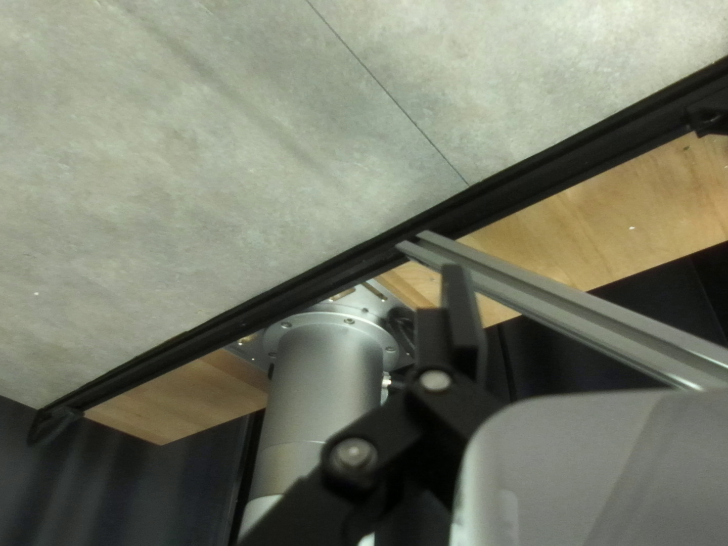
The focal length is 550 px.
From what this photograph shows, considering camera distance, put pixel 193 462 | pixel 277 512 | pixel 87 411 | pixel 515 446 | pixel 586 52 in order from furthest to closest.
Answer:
pixel 193 462 > pixel 87 411 > pixel 586 52 > pixel 277 512 > pixel 515 446

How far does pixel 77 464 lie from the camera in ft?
2.224

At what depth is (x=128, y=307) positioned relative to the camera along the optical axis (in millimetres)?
485

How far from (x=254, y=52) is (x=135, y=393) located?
0.454 metres

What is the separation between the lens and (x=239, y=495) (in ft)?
2.756

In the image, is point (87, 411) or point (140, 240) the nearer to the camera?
point (140, 240)

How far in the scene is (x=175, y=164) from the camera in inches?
13.99

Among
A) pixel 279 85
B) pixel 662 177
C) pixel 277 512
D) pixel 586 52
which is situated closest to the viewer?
pixel 277 512

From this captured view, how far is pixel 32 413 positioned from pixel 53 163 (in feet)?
1.396

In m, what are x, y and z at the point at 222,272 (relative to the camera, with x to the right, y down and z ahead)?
(-0.111, 0.000, 0.437)

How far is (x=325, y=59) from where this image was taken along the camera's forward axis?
28.9 cm

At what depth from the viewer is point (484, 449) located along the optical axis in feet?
0.249

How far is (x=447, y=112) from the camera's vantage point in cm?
30.8

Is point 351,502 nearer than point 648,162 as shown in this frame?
Yes

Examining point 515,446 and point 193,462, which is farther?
point 193,462

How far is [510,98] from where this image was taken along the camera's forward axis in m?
0.297

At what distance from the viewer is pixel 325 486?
3.92 inches

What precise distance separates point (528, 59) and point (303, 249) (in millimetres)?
206

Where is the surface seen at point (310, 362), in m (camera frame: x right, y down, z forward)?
(-0.043, 0.073, 0.446)

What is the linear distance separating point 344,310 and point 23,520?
1.503 ft

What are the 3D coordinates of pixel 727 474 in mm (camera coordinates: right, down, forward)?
(46, 26, 67)

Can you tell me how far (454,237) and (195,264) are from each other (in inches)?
8.07

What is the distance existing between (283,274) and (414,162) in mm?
151
